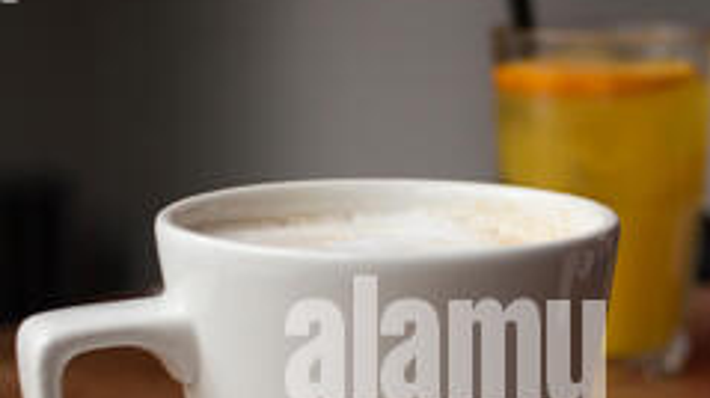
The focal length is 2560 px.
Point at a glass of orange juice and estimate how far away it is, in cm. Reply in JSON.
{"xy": [619, 155], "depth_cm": 83.6}
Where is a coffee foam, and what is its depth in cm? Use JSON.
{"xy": [396, 230], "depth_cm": 50.2}
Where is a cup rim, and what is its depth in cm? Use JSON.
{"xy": [387, 188], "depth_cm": 50.6}
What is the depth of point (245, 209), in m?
0.493
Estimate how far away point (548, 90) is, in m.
0.839
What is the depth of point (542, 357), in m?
0.454
